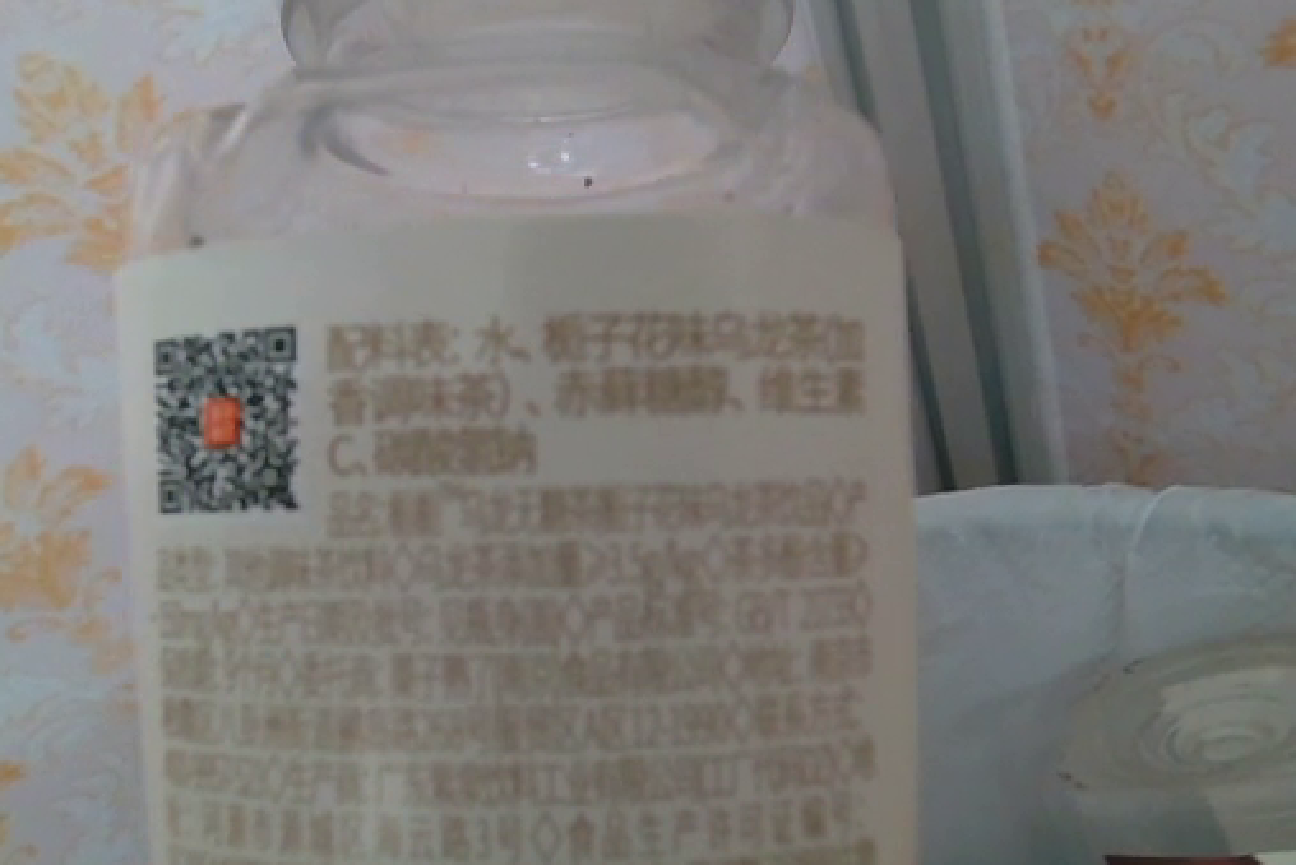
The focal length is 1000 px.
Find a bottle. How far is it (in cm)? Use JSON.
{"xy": [514, 322], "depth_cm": 5.2}
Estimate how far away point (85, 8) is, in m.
0.218
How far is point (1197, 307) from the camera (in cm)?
25.9
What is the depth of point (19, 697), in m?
0.276
